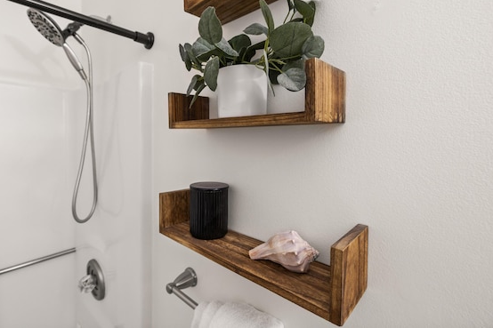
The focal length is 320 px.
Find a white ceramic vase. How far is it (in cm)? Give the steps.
Position in the image: (241, 91)
Endpoints: (232, 116), (250, 65)
Apparent size = √((250 − 232)² + (116 − 65)²) = 54 px
Actual size ≈ 10.2 cm
Depth = focal length × actual size / apparent size = 320 × 10.2 / 54 = 60.4 cm
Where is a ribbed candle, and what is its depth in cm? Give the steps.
Position in the image: (208, 210)
Endpoints: (207, 239), (210, 181)
Apparent size = √((210 − 207)² + (239 − 181)²) = 58 px
Actual size ≈ 12.3 cm
Depth = focal length × actual size / apparent size = 320 × 12.3 / 58 = 67.9 cm
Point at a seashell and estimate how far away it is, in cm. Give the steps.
Position in the image: (286, 252)
Endpoints: (248, 251), (318, 255)
Apparent size = √((318 − 248)² + (255 − 251)²) = 70 px
Actual size ≈ 12.2 cm
Depth = focal length × actual size / apparent size = 320 × 12.2 / 70 = 55.8 cm
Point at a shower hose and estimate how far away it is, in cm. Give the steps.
Position in the image: (86, 138)
Endpoints: (83, 40), (84, 221)
Apparent size = √((84 − 83)² + (221 − 40)²) = 181 px
Actual size ≈ 63.4 cm
Depth = focal length × actual size / apparent size = 320 × 63.4 / 181 = 112.1 cm
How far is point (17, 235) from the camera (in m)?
1.203
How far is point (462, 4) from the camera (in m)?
0.451
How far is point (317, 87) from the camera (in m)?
0.477
